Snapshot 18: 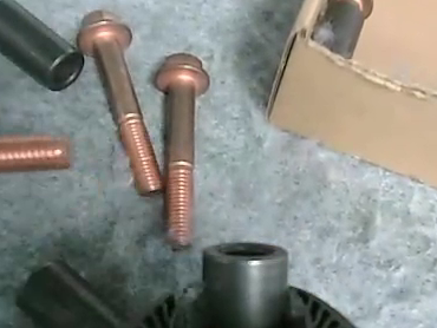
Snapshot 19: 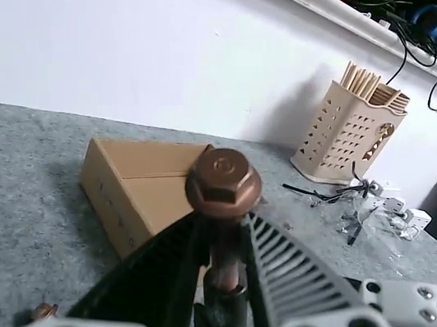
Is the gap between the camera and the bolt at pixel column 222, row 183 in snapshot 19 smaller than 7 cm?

No.

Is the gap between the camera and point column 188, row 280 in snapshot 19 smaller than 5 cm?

No.

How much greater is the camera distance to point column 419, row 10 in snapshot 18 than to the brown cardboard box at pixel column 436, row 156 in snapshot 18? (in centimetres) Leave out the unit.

6.9

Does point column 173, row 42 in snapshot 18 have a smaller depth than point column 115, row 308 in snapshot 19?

No.

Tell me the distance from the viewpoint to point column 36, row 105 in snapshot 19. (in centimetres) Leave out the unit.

45.3

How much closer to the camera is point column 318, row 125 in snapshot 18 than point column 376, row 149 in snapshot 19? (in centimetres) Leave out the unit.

43.3

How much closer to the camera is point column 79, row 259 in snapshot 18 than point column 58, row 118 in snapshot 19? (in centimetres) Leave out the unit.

27.7

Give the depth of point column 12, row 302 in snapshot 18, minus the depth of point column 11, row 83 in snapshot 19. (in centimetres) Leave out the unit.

-26.4

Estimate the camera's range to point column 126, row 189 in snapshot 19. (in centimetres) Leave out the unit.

30.0

